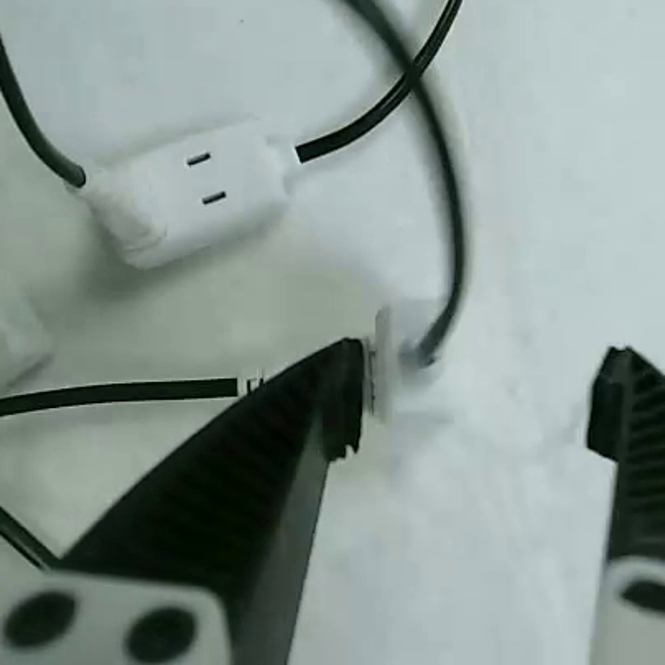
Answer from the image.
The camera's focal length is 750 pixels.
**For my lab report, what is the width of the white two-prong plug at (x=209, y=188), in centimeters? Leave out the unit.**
2.8

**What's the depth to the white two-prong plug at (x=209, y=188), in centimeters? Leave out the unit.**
19.8

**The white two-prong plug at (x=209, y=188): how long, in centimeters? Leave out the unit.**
5.8

